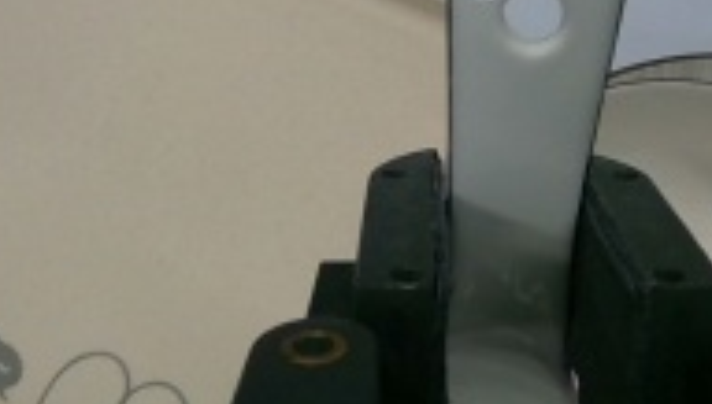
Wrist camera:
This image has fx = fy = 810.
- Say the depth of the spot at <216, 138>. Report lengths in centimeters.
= 28.6
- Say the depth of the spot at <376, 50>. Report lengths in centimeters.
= 28.9
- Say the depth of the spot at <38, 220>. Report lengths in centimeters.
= 28.6
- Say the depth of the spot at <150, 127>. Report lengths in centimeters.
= 29.2
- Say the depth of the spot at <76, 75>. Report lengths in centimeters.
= 30.3
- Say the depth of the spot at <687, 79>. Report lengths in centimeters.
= 19.7
